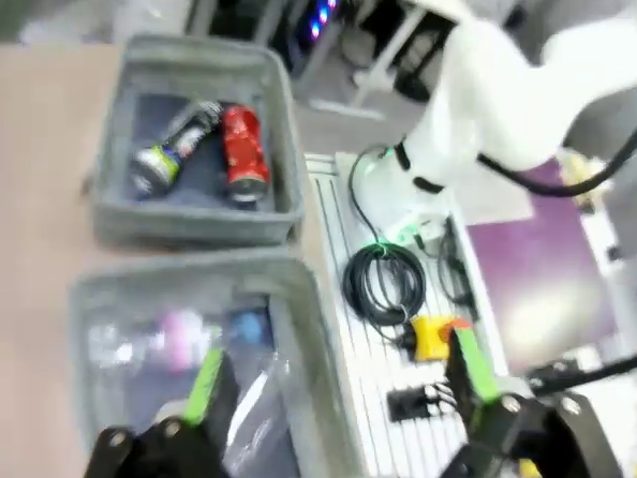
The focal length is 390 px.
camera depth of the spot at pixel (224, 205)	46.4 cm
the spot at pixel (289, 28) z distance from camera	188.9 cm
the spot at pixel (256, 290) z distance from camera	39.6 cm
